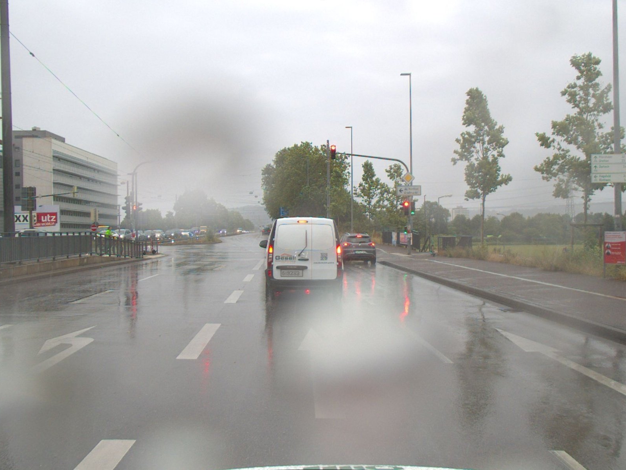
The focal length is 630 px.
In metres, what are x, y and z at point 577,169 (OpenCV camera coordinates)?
(8.97, -2.12, 21.34)

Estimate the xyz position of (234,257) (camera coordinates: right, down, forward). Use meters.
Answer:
(-1.67, 0.45, 13.54)

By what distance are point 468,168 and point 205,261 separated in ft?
121

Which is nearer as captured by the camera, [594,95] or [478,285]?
[478,285]

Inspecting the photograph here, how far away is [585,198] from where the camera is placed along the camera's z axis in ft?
71.1

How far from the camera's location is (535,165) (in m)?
22.0

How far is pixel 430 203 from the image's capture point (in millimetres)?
39488

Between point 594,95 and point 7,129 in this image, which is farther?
point 594,95

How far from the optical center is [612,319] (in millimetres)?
10087

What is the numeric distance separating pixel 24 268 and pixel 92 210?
44.8m

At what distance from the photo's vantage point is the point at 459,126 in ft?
127

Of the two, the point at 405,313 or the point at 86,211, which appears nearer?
the point at 405,313

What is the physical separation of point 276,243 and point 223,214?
1300mm

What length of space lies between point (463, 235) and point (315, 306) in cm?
2831

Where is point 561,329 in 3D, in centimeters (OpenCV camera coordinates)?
(387, 139, 978)

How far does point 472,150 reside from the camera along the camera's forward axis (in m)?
33.2

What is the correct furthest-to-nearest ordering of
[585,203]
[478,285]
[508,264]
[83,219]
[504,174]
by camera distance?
1. [83,219]
2. [504,174]
3. [508,264]
4. [585,203]
5. [478,285]

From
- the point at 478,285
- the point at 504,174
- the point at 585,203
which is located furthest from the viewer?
the point at 504,174

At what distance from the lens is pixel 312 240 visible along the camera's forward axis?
1368cm

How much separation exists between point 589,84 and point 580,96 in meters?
0.71

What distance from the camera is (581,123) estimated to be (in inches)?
853

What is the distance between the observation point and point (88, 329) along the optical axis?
9832mm

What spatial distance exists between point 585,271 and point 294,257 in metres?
10.2
